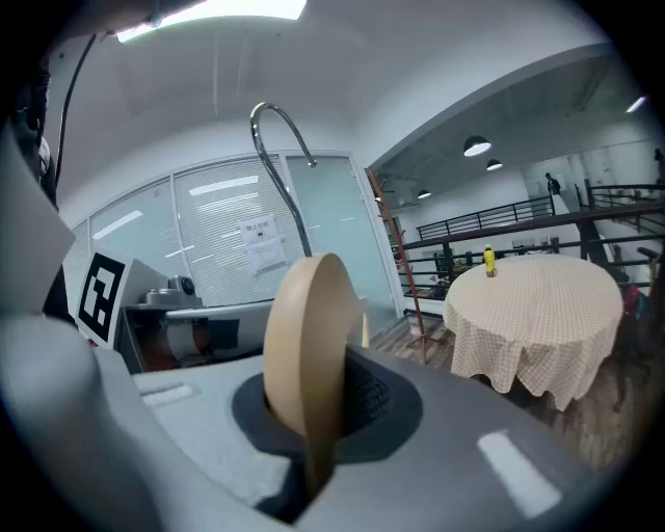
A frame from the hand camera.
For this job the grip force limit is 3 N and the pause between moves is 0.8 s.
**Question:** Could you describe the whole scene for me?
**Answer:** This is a wide fisheye view of a bright indoor space, with a grey surface and an upright tan piece close to the camera. Behind them are a curved metal spout and glass panels with blinds, while a round table with a checked cloth stands on a wood-look floor to the right. Further back there are dark railings and hanging lamps.

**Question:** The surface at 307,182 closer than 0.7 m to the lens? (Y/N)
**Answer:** N.

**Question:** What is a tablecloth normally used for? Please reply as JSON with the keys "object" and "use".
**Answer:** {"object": "tablecloth", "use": "covering a table to protect and decorate it"}

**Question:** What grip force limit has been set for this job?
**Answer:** The grip force limit is set to 3 N.

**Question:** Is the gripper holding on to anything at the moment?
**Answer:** I can't tell for certain, but a tan, rounded piece stands upright in a dark opening in the grey surface right in front of the camera.

